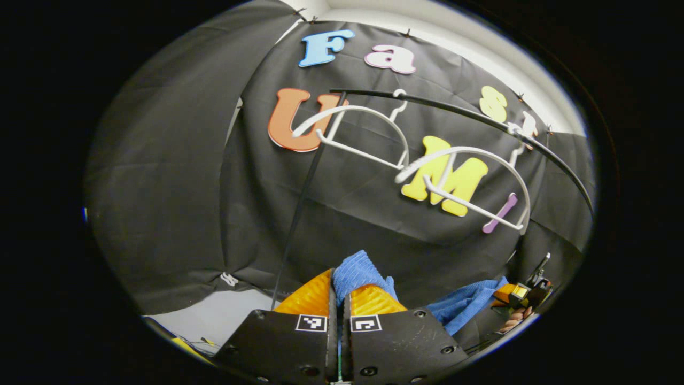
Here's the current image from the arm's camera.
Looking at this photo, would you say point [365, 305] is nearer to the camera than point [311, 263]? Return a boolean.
True

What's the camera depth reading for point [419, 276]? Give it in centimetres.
64.4

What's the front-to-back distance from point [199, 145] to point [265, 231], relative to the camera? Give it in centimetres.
28.3

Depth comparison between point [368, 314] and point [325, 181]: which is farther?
point [325, 181]

